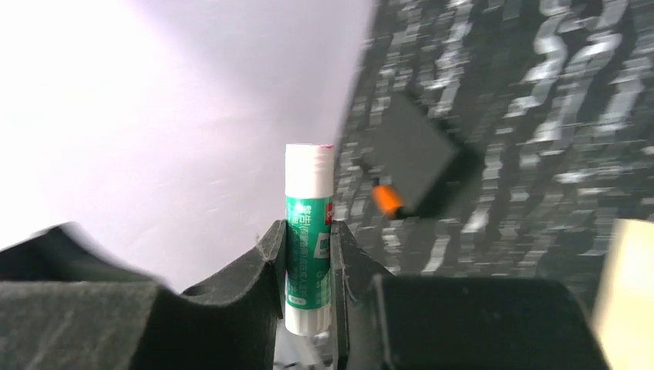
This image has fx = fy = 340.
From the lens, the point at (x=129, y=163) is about 23.5 inches away.
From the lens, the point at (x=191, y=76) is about 23.6 inches away.
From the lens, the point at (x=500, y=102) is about 13.8 inches away.
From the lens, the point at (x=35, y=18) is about 19.6 inches away.
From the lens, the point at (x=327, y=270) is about 5.5 inches away.
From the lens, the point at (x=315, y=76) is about 26.9 inches away.
